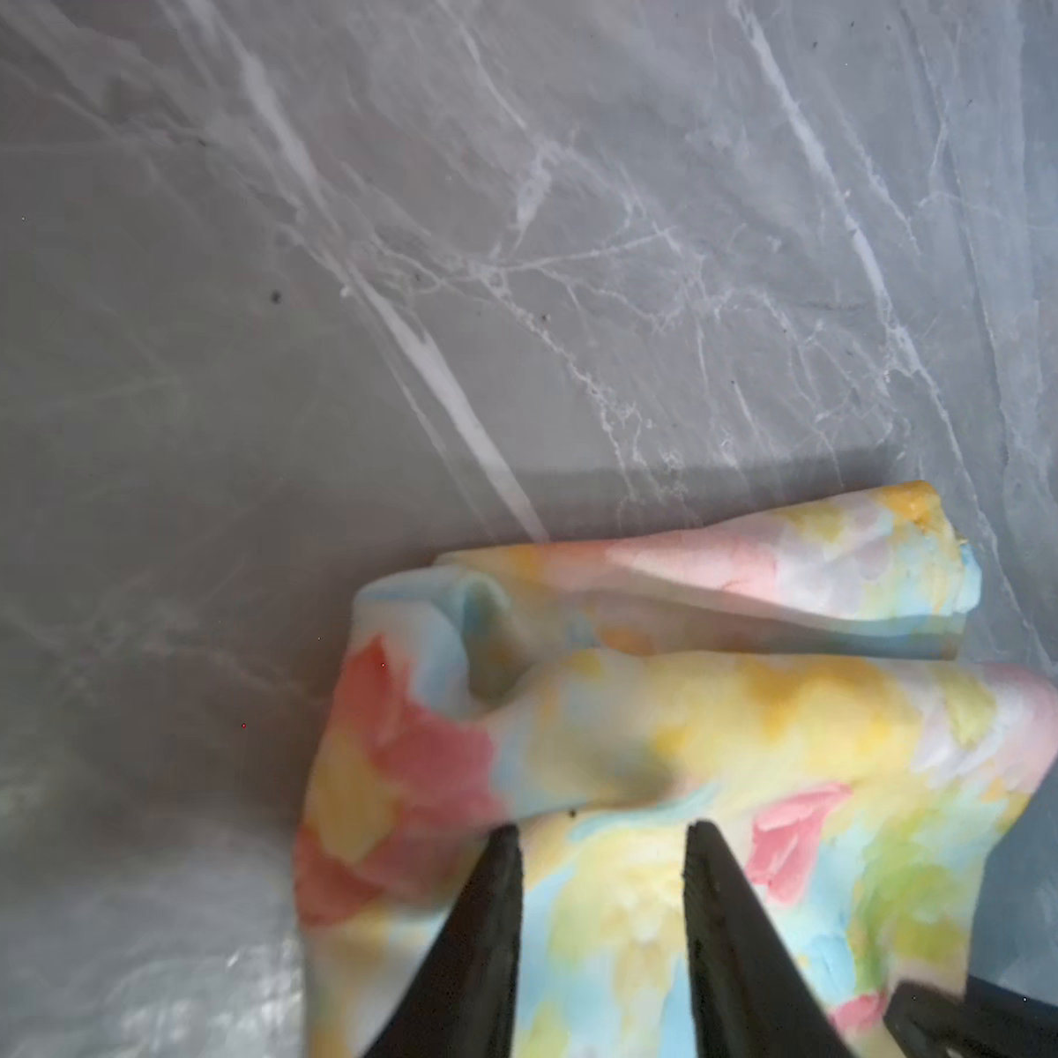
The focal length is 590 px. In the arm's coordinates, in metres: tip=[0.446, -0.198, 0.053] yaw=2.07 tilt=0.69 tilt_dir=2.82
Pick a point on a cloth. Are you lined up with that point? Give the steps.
Cloth: at (607, 692)
Where the gripper would land, going straight down: (589, 833)
Offset right in the image ~ 0.004 m
Offset up in the image ~ 0.022 m
Image right, in the arm's axes = (cos(yaw), sin(yaw)) = (cos(2.07), sin(2.07)) = (-0.479, 0.878)
Image up, in the arm's axes = (-sin(yaw), cos(yaw)) = (-0.878, -0.479)
Move = offset right * image right + offset up * image up = 0.004 * (-0.479, 0.878) + 0.022 * (-0.878, -0.479) = (-0.021, -0.007) m
Goal = tip + move = (0.446, -0.198) + (-0.021, -0.007) = (0.425, -0.205) m
Length of the move = sqrt((-0.021)**2 + (-0.007)**2) = 0.022 m
Lined up (within 0.02 m)? 0.022 >= 0.02, so no
